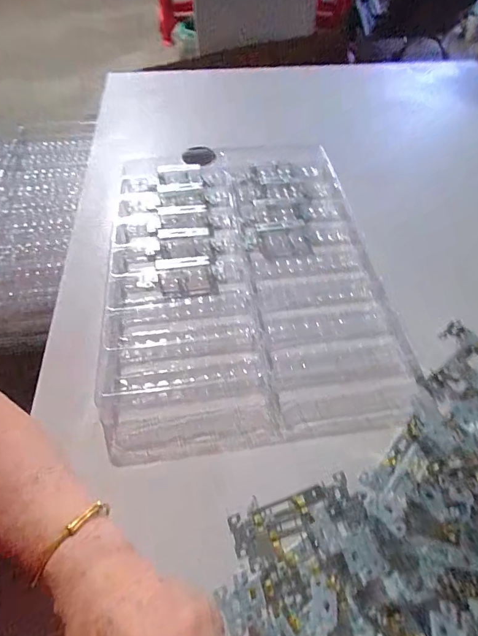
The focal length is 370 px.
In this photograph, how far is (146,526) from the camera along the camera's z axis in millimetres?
400

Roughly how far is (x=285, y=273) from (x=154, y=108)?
71.9 cm

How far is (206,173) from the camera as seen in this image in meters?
0.618

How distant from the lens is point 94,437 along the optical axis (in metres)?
0.386

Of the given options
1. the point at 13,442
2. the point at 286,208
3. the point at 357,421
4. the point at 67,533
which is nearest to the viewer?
the point at 67,533

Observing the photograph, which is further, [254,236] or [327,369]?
[254,236]

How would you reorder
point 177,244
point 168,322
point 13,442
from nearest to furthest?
point 13,442 < point 168,322 < point 177,244

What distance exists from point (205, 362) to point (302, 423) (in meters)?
0.125

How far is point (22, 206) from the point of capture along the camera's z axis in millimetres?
682

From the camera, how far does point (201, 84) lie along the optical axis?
0.910 metres

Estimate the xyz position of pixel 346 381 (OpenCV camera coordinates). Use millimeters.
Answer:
(118, 69, 403)

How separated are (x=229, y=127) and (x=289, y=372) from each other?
87.6cm

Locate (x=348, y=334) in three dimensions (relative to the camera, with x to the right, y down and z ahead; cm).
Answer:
(13.1, 2.0, 43.8)

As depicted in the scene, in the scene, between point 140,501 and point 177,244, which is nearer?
point 140,501

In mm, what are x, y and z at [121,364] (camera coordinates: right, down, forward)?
(-130, 51, 414)

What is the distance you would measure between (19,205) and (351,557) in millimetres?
743

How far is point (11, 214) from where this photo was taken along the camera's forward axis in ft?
2.172

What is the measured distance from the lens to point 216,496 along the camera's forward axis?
41.1cm

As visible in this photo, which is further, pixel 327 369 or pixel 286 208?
pixel 286 208

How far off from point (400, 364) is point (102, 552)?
331mm

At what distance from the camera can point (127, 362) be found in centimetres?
41.6

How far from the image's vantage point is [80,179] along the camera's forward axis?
28.26 inches

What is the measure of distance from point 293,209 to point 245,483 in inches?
15.21
